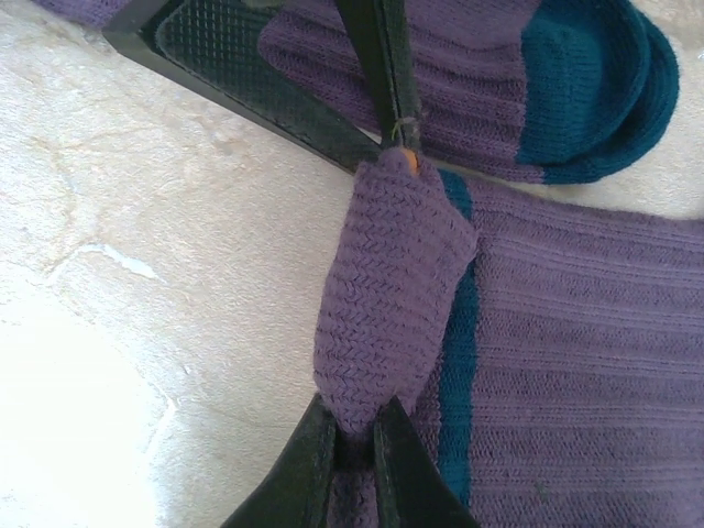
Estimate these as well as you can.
Q1. Which one is more in the foreground, pixel x=421, y=342 or pixel x=682, y=155?
A1. Pixel x=421, y=342

Q2. Is pixel x=94, y=440 further away from the camera than pixel x=450, y=107?
A2. No

Q3. what depth is pixel x=141, y=279 at
A3. 11.2 centimeters

Q4. Estimate the camera's range to pixel x=242, y=315.
A4. 11.4 centimeters

